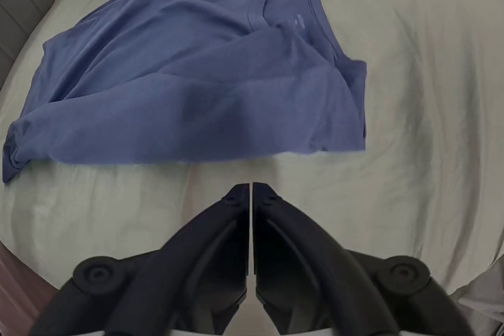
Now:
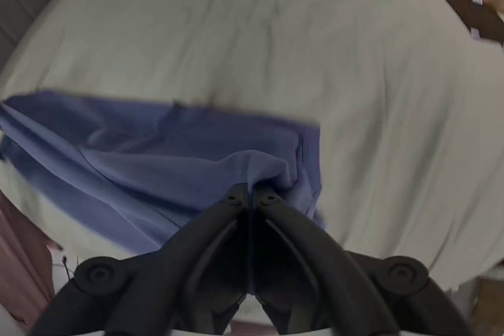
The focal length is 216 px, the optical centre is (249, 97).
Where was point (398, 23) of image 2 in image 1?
out of view
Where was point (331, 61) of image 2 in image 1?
[342, 15]
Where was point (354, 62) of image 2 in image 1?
[366, 12]
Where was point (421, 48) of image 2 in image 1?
out of view
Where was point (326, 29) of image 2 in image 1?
out of view
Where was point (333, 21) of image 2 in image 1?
out of view
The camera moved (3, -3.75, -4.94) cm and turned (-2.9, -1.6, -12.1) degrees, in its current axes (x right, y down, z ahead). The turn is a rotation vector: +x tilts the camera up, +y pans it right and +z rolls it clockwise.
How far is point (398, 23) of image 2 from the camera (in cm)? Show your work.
In image 1: out of view, so can't triangulate
Depth ≈ 31.0 cm
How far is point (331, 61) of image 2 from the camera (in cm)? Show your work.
In image 1: (342, 15)
Lens distortion: too large to triangulate
Depth ≈ 28.6 cm
